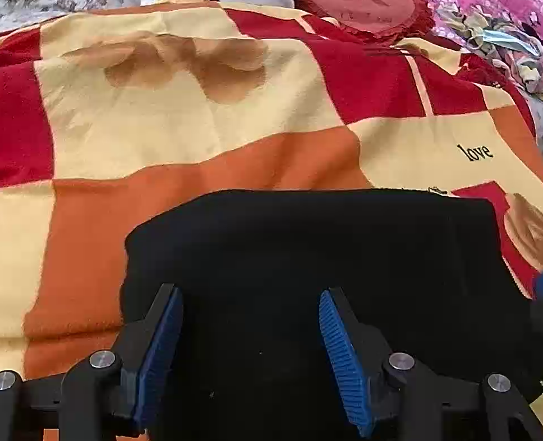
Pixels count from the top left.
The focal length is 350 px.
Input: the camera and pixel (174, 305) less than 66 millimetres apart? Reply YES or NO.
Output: NO.
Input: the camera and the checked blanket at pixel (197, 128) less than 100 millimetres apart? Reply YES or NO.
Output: NO.
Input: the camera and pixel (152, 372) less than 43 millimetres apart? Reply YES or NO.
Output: NO.
